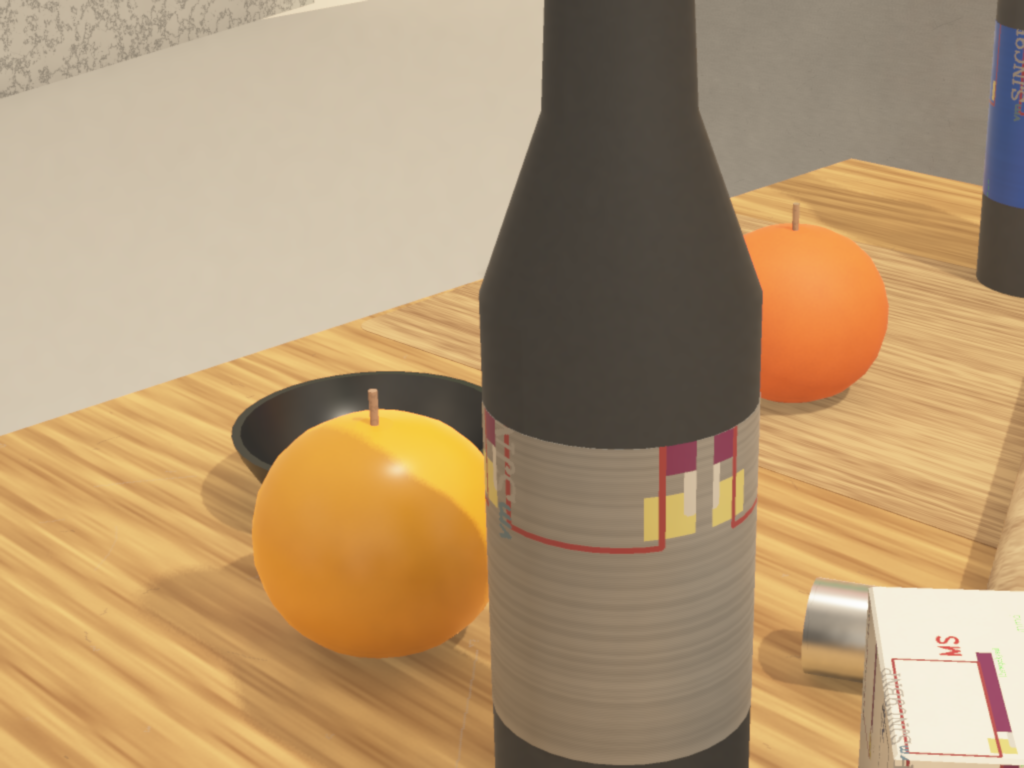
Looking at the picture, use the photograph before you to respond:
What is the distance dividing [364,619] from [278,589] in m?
0.03

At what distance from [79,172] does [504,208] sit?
1.05 meters

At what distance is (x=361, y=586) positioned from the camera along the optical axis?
0.47 metres

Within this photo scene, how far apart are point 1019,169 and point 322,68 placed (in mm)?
4433

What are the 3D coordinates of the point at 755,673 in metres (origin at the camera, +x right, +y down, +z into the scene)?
(0.068, 0.080, 0.489)

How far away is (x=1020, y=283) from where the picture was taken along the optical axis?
2.505ft

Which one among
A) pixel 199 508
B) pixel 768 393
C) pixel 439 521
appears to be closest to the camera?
pixel 439 521

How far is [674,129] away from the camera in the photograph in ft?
1.13

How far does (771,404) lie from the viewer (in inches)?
26.13

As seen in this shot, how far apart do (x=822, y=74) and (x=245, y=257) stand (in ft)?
5.65

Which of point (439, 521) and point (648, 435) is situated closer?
point (648, 435)

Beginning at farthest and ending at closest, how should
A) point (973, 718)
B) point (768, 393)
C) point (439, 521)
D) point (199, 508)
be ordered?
point (768, 393) > point (199, 508) > point (439, 521) > point (973, 718)

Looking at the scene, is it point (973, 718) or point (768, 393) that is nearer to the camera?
point (973, 718)

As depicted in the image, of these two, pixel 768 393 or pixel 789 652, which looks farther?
pixel 768 393

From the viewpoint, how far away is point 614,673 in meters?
0.37

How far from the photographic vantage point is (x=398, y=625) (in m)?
0.47

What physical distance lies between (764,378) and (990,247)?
0.611 ft

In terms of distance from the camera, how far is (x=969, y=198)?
0.91m

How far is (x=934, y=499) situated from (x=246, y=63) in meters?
4.74

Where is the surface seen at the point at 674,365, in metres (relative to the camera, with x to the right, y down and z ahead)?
(0.032, -0.004, 0.348)

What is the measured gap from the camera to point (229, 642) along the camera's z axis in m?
0.51

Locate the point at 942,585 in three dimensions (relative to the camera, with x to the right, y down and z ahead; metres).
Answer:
(0.130, 0.061, 0.533)

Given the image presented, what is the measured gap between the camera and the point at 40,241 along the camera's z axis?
3566 mm
